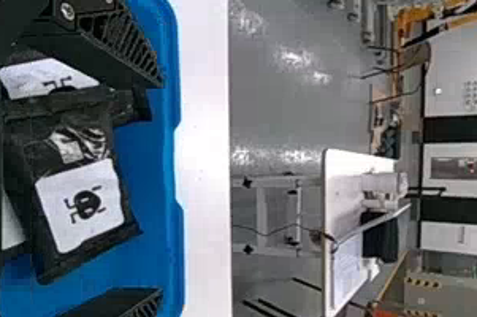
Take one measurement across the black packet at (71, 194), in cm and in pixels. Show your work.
Real span ~ 13.9 cm
Opposite edges: (67, 92), (75, 266)
Span in pixels = sqrt((75 - 67)**2 + (266 - 92)**2) = 174 px
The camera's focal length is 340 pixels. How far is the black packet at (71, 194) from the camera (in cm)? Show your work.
Depth = focal length * real span / span in pixels = 340 * 13.9 / 174 = 27.2 cm
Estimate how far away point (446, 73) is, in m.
7.110
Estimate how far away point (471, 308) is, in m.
7.169
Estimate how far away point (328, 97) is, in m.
3.170
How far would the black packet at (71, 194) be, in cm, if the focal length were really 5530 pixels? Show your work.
Depth = focal length * real span / span in pixels = 5530 * 13.9 / 174 = 441.8 cm
